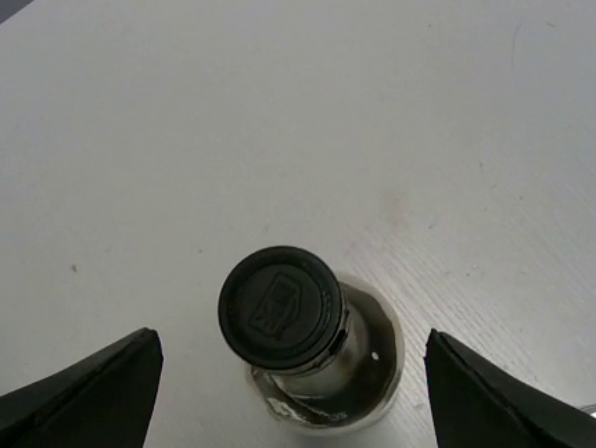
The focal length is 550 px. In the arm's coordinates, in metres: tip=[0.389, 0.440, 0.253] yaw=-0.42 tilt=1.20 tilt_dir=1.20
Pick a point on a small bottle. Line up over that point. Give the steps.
Small bottle: at (319, 341)
Where the gripper would land: (292, 344)
Offset right in the picture: about 0.010 m
Offset up in the picture: about -0.003 m
Picture right, in the arm's axes = (cos(yaw), sin(yaw)) = (cos(-0.42), sin(-0.42)) = (0.913, -0.408)
Picture up, in the arm's axes = (-sin(yaw), cos(yaw)) = (0.408, 0.913)
Move = offset right * picture right + offset up * picture up = 0.010 * (0.913, -0.408) + (-0.003) * (0.408, 0.913) = (0.008, -0.007) m
Goal = tip + move = (0.389, 0.440) + (0.008, -0.007) = (0.397, 0.433) m
Length of the move = sqrt(0.008^2 + (-0.007)^2) = 0.011 m
Lined up before the move (within 0.02 m)? 0.011 < 0.02, so yes
